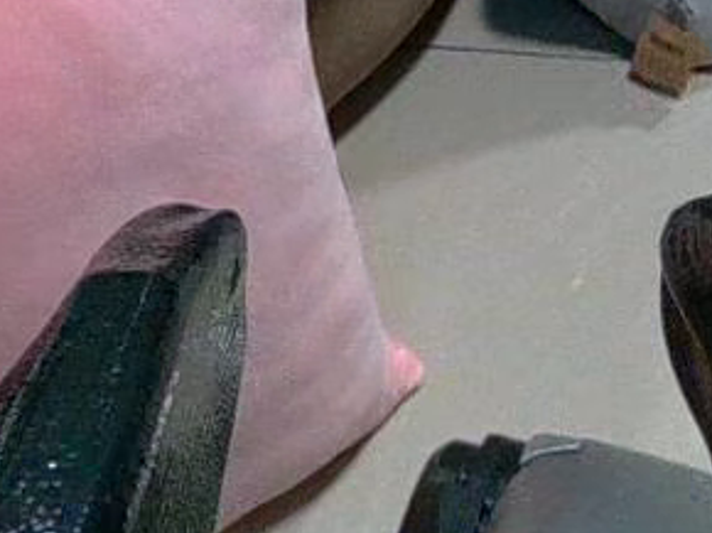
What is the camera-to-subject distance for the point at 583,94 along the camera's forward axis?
706mm

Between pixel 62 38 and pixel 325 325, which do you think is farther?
pixel 325 325

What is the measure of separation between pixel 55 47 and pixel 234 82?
67mm

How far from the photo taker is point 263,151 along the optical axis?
1.231 ft

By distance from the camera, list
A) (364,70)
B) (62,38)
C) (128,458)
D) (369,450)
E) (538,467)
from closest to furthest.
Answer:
1. (128,458)
2. (538,467)
3. (62,38)
4. (369,450)
5. (364,70)

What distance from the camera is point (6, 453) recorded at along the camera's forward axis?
6.6 centimetres

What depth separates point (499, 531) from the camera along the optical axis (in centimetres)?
21.2

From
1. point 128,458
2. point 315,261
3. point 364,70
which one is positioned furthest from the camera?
point 364,70

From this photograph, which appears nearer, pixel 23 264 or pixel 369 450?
pixel 23 264

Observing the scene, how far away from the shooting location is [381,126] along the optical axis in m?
0.700

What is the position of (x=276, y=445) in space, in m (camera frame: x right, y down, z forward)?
(-0.037, 0.080, 0.469)

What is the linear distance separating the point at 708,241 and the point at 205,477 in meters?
0.050

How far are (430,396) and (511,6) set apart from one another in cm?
34.3

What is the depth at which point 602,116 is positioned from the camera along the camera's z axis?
693mm

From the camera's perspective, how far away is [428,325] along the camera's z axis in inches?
23.80

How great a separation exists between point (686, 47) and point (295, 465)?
0.403 metres

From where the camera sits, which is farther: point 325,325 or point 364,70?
point 364,70

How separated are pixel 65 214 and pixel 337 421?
0.210m

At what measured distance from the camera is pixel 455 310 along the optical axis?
0.609 metres

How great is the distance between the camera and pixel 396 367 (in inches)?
21.52

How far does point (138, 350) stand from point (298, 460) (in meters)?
0.427

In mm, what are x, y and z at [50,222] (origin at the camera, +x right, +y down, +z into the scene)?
(-100, -15, 329)

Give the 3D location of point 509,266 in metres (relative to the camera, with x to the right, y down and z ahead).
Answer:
(0.095, -0.001, 0.626)
